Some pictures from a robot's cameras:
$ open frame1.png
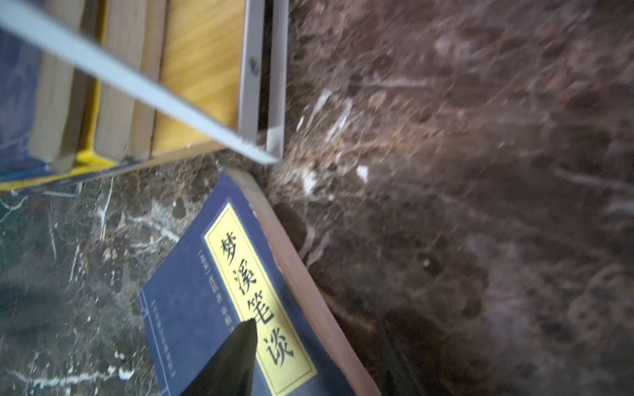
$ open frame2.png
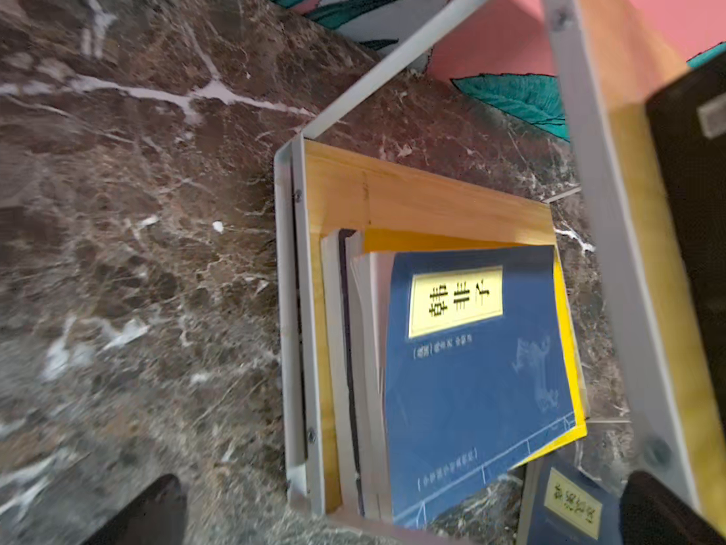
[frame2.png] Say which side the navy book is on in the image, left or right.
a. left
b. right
b. right
